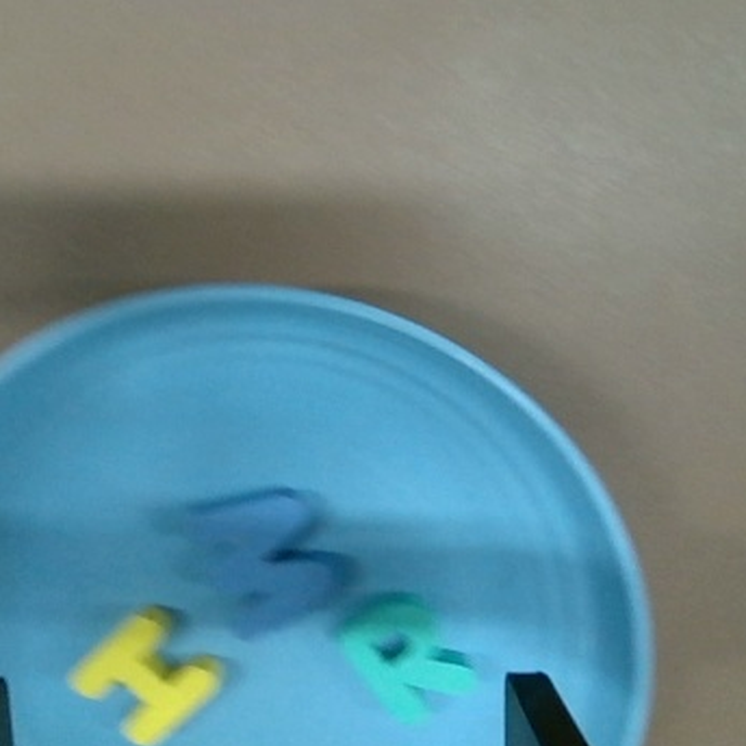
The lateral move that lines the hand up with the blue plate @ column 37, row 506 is 2.5 in left.
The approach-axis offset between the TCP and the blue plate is 2.5 in.
